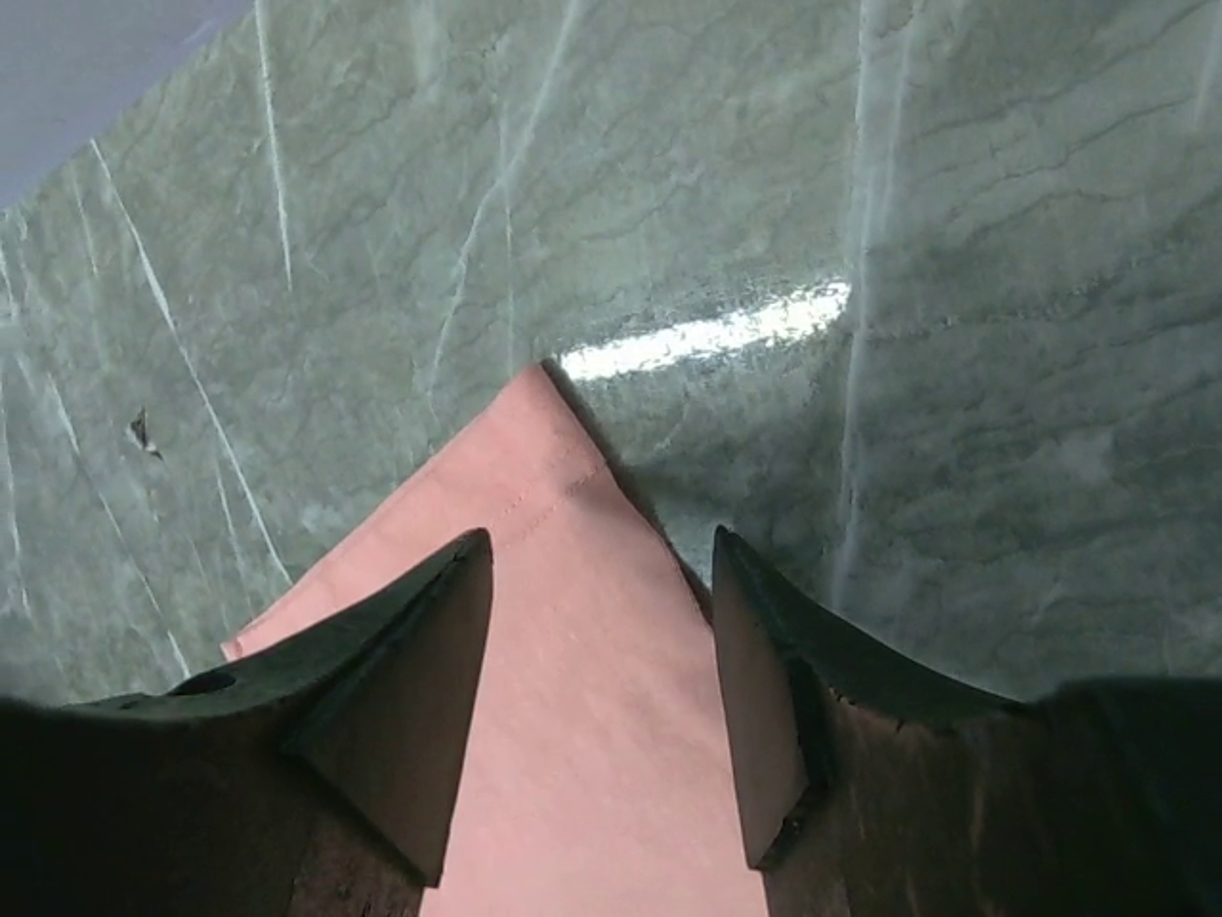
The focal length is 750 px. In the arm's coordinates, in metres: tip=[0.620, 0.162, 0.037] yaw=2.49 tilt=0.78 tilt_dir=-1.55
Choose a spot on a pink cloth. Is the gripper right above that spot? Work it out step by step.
Pink cloth: at (596, 810)
Going straight down, the gripper lands at: (637, 524)
Gap right in the picture ≈ -0.013 m
Gap up in the picture ≈ -0.083 m
Picture right, in the arm's axes = (cos(yaw), sin(yaw)) = (cos(2.49), sin(2.49)) = (-0.795, 0.606)
Picture up, in the arm's axes = (-sin(yaw), cos(yaw)) = (-0.606, -0.795)
Move = gap right × picture right + gap up × picture up = -0.013 × (-0.795, 0.606) + (-0.083) × (-0.606, -0.795) = (0.061, 0.058) m
Goal = tip + move = (0.620, 0.162) + (0.061, 0.058) = (0.681, 0.220) m
Length of the move = √(0.061² + 0.058²) = 0.084 m
Lined up (within 0.02 m)? 0.084 ≥ 0.02, so no
